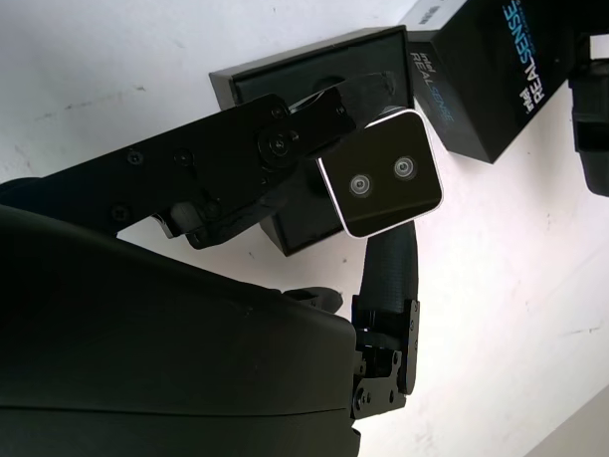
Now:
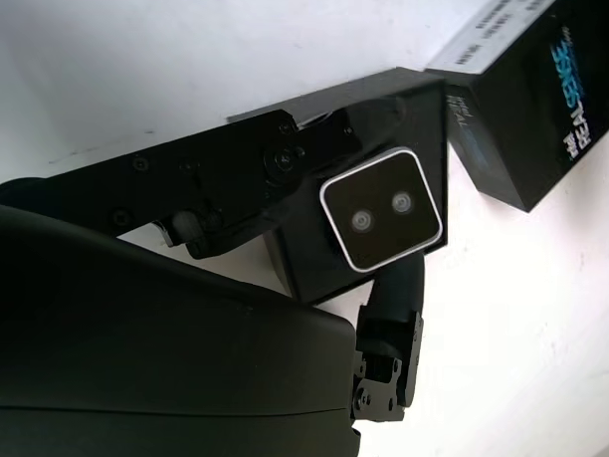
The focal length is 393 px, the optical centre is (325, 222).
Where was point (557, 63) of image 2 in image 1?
[509, 20]
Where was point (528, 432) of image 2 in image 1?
[509, 392]
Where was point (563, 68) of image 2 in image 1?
[514, 25]
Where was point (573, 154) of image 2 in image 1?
[529, 108]
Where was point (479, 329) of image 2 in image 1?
[456, 287]
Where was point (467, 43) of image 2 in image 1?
[427, 6]
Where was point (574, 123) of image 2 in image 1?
[528, 79]
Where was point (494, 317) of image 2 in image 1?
[469, 275]
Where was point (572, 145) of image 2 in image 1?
[528, 100]
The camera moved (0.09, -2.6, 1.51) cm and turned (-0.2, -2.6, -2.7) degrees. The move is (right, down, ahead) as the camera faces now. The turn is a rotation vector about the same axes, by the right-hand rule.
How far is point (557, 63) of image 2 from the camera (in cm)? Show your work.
Same point in image 1: (509, 20)
Lens distortion: small
Corrected for the turn = (509, 20) rotated by (0.2, 2.6, 2.7) degrees = (541, 23)
Parallax in y = 23 - 63 = -40 px
Pixels from centre = 23 - 222 = -199 px
Depth = (focal length · move down - pixels from centre · move ahead) / parallax = (393 · (-2.6) - (-199) · 1.51) / (-40) = (-1021.8 - (-300.49)) / (-40) = -721.31 / (-40) = 18.0 cm
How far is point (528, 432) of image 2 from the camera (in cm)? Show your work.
Same point in image 1: (509, 392)
Lens distortion: small
Corrected for the turn = (509, 392) rotated by (0.2, 2.6, 2.7) degrees = (522, 403)
Parallax in y = 403 - 432 = -29 px
Pixels from centre = 403 - 222 = 181 px
Depth = (focal length · move down - pixels from centre · move ahead) / parallax = (393 · (-2.6) - 181 · 1.51) / (-29) = (-1021.8 - 273.31) / (-29) = -1295.11 / (-29) = 44.7 cm
